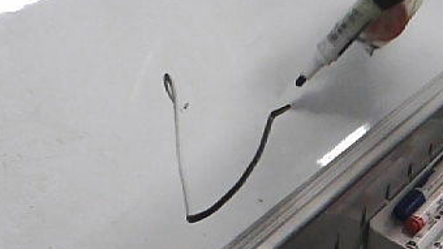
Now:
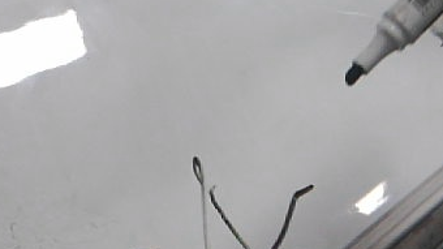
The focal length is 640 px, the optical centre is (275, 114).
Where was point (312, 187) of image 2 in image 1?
[289, 107]
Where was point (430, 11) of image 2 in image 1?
moved
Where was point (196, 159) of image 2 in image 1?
[167, 76]
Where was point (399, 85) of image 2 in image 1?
hidden
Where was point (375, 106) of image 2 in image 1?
hidden
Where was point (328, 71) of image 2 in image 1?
out of view
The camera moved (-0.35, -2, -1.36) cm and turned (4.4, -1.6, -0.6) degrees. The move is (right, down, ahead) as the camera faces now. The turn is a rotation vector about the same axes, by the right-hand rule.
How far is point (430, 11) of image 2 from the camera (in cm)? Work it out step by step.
Match in image 1: it moved, so can't triangulate
Depth ~ 21.7 cm
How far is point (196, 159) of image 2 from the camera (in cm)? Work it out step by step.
Match in image 1: (167, 76)
Lens distortion: small
With the camera's turn undone = (167, 76) rotated by (-4.4, 1.6, 0.6) degrees = (186, 124)
Shift in y = 124 - 159 = -35 px
Pixels from centre = 124 - 114 = 10 px
Depth = (focal length * move down - pixels from centre * move ahead) / shift = (640 * (-2) - 10 * (-1.36)) / (-35) = (-1280 - (-13.6)) / (-35) = -1266.4 / (-35) = 36.2 cm
